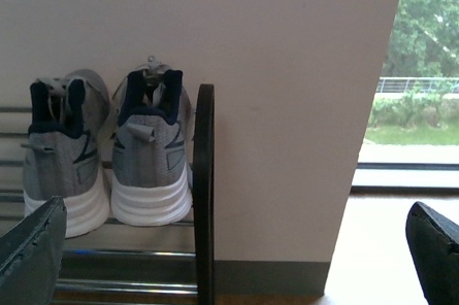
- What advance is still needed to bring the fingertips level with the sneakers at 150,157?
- 22.5 centimetres
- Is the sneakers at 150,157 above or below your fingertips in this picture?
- Above
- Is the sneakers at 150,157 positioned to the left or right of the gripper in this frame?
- Left
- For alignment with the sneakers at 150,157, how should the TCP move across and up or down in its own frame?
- Left: 5.6 centimetres, then down: 14.2 centimetres
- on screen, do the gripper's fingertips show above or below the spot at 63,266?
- Above
